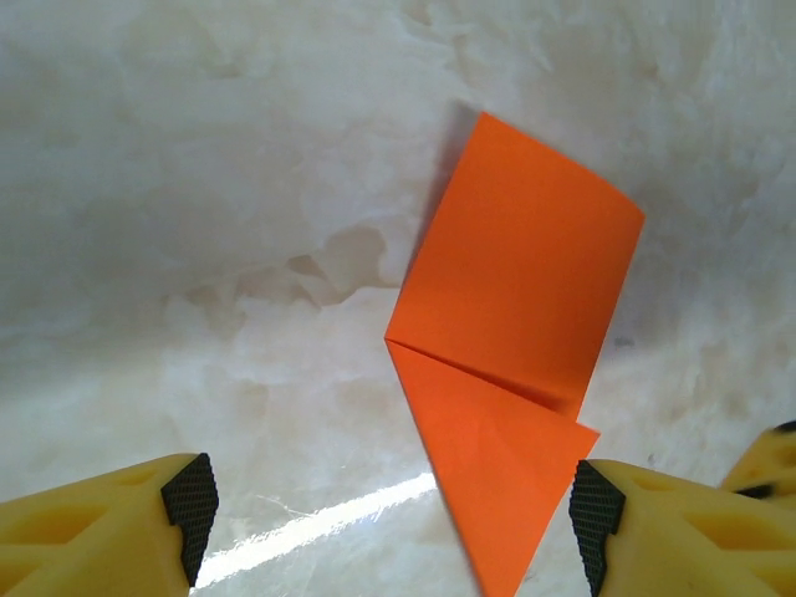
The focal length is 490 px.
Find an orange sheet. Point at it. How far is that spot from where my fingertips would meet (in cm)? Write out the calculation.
Where the fingertips would meet: pixel (394, 481), depth ≈ 9.4 cm
Orange sheet: pixel (501, 317), depth ≈ 21.7 cm
Forward = object depth - fingertip depth = 21.7 - 9.4 = 12.3 cm
Right of the fingertips ≈ 4.9 cm
Down from the fingertips ≈ -2.8 cm
Straight-line distance = √(forward² + right² + down²) = √(12.3² + 4.9² + (-2.8)²) = 13.5 cm
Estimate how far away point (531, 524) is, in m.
0.213
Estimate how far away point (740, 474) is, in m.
0.149
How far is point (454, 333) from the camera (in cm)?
20.6
